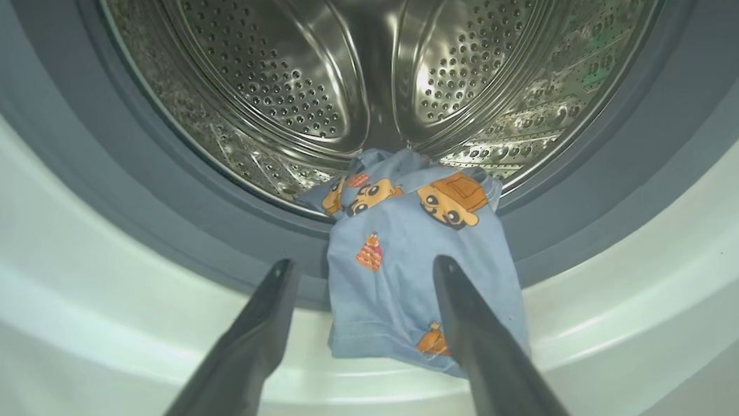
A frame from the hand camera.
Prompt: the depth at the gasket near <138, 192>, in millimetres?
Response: 145 millimetres

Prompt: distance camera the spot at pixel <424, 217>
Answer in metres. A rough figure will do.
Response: 0.19 metres

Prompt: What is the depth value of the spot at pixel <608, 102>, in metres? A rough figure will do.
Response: 0.20 metres

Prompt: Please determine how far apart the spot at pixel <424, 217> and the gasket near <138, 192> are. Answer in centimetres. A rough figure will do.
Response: 14 centimetres

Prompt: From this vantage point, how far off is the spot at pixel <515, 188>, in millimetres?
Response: 238 millimetres

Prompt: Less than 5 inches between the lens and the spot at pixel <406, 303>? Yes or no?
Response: no

